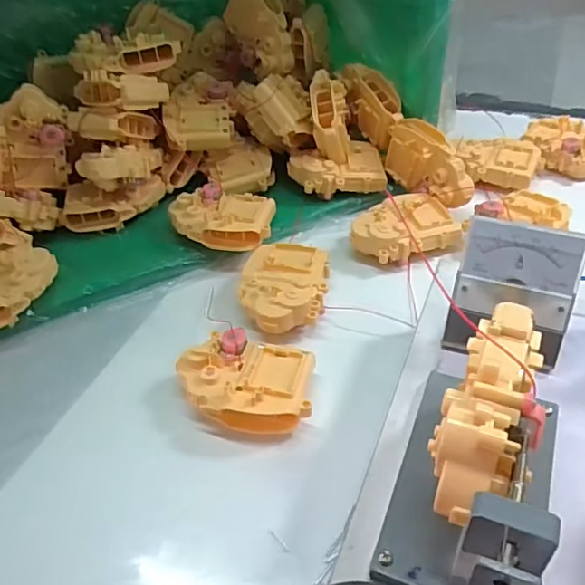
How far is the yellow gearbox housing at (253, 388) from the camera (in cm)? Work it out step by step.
Endpoints: (175, 367), (314, 367)
Real size ≈ 10.0 cm
Apparent size = 314 − 175 = 139 px
Focal length ≈ 550 px
Depth = focal length × real size / apparent size = 550 × 10.0 / 139 = 39.6 cm
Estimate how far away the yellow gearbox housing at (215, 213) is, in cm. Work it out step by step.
Endpoints: (168, 206), (270, 231)
Real size ≈ 9.8 cm
Apparent size = √((270 − 168)² + (231 − 206)²) = 105 px
Depth = focal length × real size / apparent size = 550 × 9.8 / 105 = 51.3 cm
